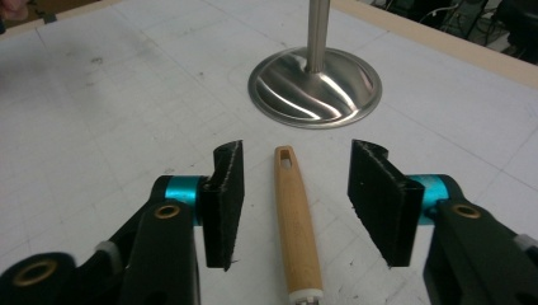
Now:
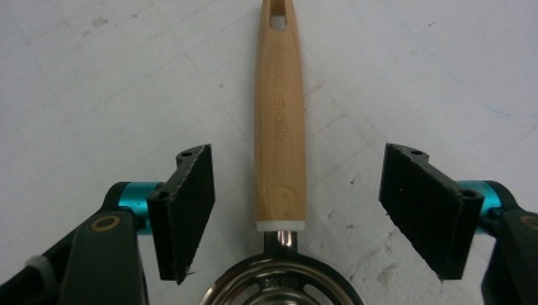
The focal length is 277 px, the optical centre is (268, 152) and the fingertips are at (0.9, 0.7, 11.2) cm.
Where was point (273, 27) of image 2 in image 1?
[283, 166]
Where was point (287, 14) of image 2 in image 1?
[291, 157]
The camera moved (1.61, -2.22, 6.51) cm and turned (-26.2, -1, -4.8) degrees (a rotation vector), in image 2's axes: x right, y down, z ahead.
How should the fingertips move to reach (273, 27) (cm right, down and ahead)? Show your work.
In image 1: (283, 166)
Lens distortion: small
Corrected for the turn = (283, 166) rotated by (26.2, 1, 4.8) degrees = (294, 34)
Disparity in x = 294 - 273 = 21 px
Pixels from centre = 294 - 268 = 26 px
Depth = (focal length · move right - pixels from centre · move ahead) / disparity = (277 · 1.61 - 26 · 6.51) / 21 = (445.97 - 169.26) / 21 = 276.71 / 21 = 13.2 cm
Right of the camera = (x - centre x) · depth / focal length = (273 - 268) · 13.2 / 277 = 0.2 cm
Down from the camera = (y - centre y) · depth / focal length = (27 - 152) · 13.2 / 277 = -6.0 cm
From the fingertips = (right, down, depth) - fingertips = (0.2, -6.0, 13.2) - (0.9, 0.7, 11.2) = (-0.7, -6.7, 2.0) cm
Is that point where the fingertips would close? no
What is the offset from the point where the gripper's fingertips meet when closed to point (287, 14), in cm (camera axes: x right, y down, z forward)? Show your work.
In image 1: (291, 157)
Lens distortion: small, but the point shifts too little to triangulate reliably
Depth by eye ≈ 13.7 cm
Right of the camera = (x - centre x) · depth / focal length = (287 - 268) · 13.7 / 277 = 0.9 cm
Down from the camera = (y - centre y) · depth / focal length = (14 - 152) · 13.7 / 277 = -6.8 cm
From the fingertips = (right, down, depth) - fingertips = (0.9, -6.8, 13.7) - (0.9, 0.7, 11.2) = (0.0, -7.5, 2.5) cm
Is that point where the fingertips would close? no
